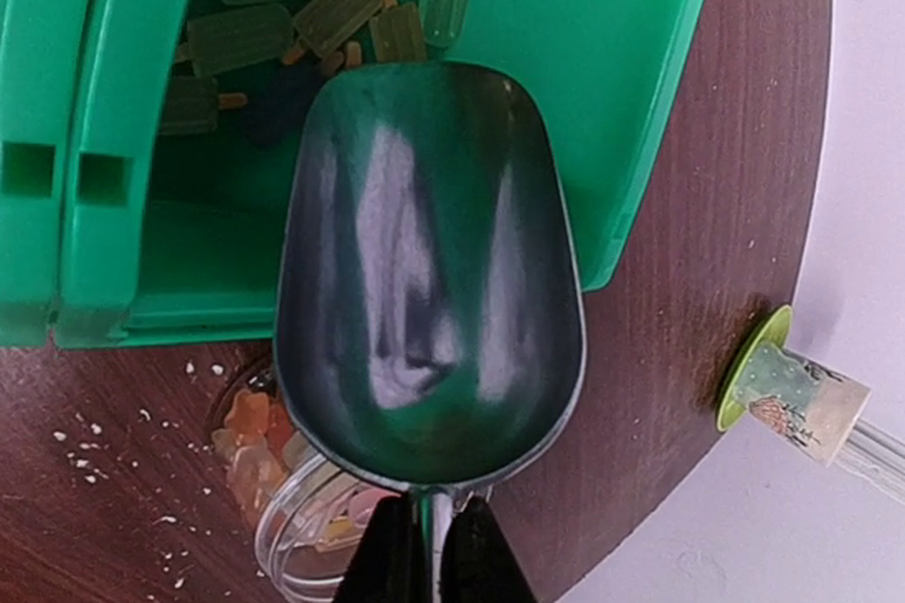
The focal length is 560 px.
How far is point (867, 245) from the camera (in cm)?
47.1
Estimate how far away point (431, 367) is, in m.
0.092
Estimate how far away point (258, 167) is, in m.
0.151
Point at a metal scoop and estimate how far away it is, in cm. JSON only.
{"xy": [433, 329], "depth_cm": 9.3}
